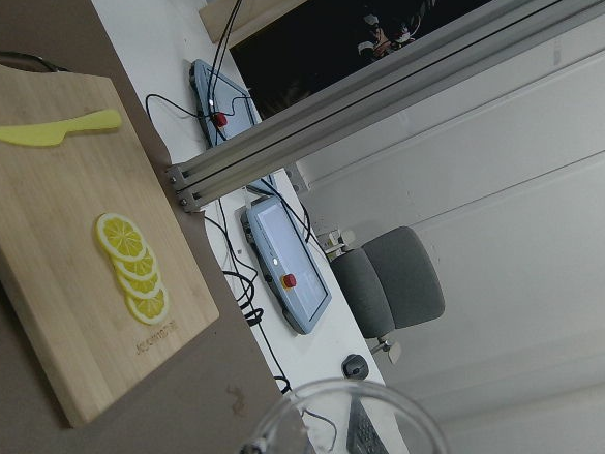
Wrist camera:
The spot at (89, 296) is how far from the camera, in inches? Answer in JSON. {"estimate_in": 17.3}
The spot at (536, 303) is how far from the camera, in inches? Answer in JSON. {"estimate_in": 96.0}
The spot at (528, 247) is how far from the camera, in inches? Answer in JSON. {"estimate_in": 93.7}
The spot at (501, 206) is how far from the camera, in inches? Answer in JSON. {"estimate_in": 93.2}
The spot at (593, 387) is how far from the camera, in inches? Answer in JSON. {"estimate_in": 84.7}
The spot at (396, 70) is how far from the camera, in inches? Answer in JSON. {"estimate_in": 20.6}
